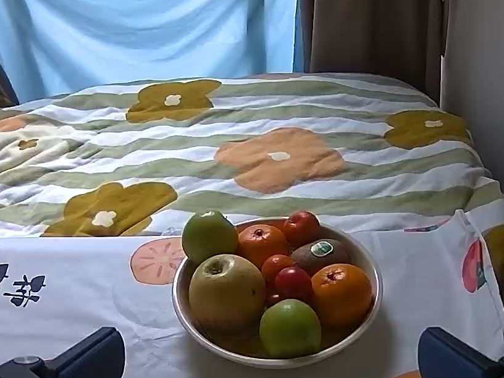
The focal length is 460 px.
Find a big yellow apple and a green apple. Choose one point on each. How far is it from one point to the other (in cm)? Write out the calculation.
Big yellow apple: pixel (227, 295), depth ≈ 39.7 cm
Green apple: pixel (289, 328), depth ≈ 37.5 cm
Gap across the image ≈ 5.9 cm
Depth gap = 39.7 - 37.5 = 2.2 cm
Total distance = √(gap across the image² + depth gap²) = √(5.9² + 2.2²) = 6.3 cm
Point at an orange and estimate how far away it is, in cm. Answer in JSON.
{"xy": [341, 293], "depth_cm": 39.9}
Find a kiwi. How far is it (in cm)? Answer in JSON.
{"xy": [319, 253], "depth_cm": 45.4}
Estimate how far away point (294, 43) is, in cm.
168.4
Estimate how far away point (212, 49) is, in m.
1.676
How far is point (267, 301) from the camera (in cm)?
42.0
